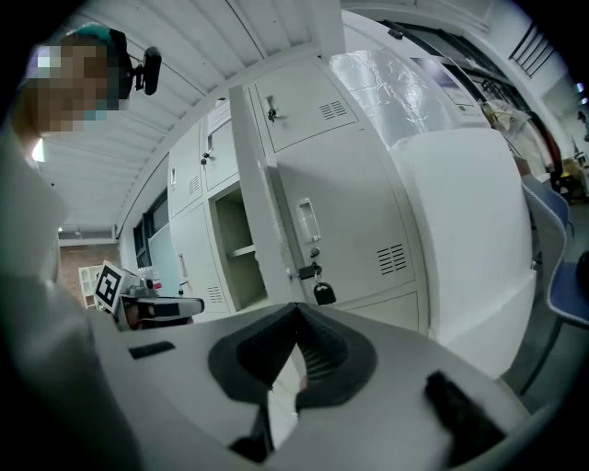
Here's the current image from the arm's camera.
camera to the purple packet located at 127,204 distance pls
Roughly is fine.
I don't see any purple packet in this image.
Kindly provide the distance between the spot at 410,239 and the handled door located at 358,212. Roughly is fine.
Estimated: 6 inches.
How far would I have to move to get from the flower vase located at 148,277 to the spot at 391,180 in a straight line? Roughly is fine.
No flower vase in view, so I can't say.
